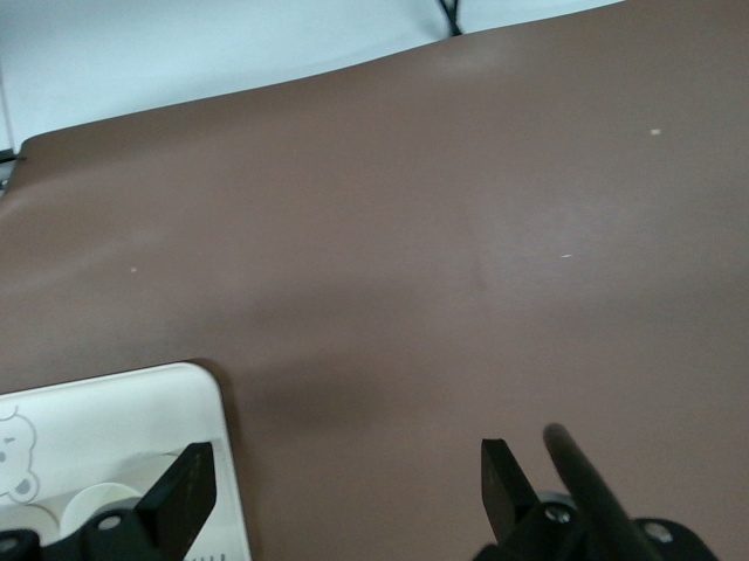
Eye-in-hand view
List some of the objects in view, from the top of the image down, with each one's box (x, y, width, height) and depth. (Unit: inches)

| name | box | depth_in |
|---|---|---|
| white tray | [0, 363, 250, 198] | 16.2 |
| white round cup | [117, 455, 60, 39] | 15.9 |
| white round cup | [60, 483, 82, 56] | 16.1 |
| white round cup | [0, 505, 60, 41] | 16.3 |

